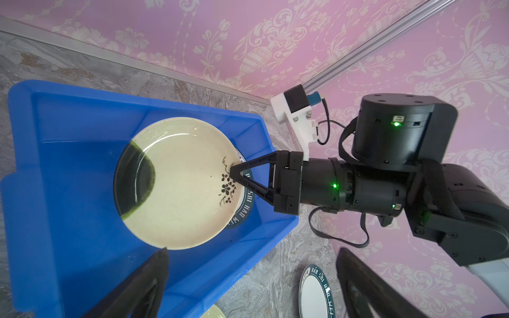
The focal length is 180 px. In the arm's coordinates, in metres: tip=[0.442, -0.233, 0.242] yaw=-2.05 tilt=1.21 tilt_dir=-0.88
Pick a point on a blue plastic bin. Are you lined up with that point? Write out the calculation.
Blue plastic bin: at (75, 251)
Spot straight below the gripper: (123, 273)
Error right in the image ≈ -0.054 m
Error up in the image ≈ 0.019 m
Image right, in the arm's axes = (cos(yaw), sin(yaw)) = (cos(-2.05), sin(-2.05)) = (-0.461, -0.887)
Image up, in the arm's axes = (-sin(yaw), cos(yaw)) = (0.887, -0.461)
Move = error right × image right + error up × image up = -0.054 × (-0.461, -0.887) + 0.019 × (0.887, -0.461) = (0.042, 0.039) m
Goal = tip + move = (0.442, -0.233) + (0.042, 0.039) = (0.484, -0.194) m
Distance to move = √(0.042² + 0.039²) = 0.057 m
Lined up (within 0.02 m)? 0.057 ≥ 0.02, so no
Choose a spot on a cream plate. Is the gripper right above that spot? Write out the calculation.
Cream plate: at (177, 193)
Spot straight below the gripper: (123, 273)
Error right in the image ≈ 0.016 m
Error up in the image ≈ 0.082 m
Image right, in the arm's axes = (cos(yaw), sin(yaw)) = (cos(-2.05), sin(-2.05)) = (-0.461, -0.887)
Image up, in the arm's axes = (-sin(yaw), cos(yaw)) = (0.887, -0.461)
Move = error right × image right + error up × image up = 0.016 × (-0.461, -0.887) + 0.082 × (0.887, -0.461) = (0.065, -0.052) m
Goal = tip + move = (0.442, -0.233) + (0.065, -0.052) = (0.507, -0.285) m
Distance to move = √(0.065² + (-0.052)²) = 0.083 m
Lined up (within 0.02 m)? 0.083 ≥ 0.02, so no
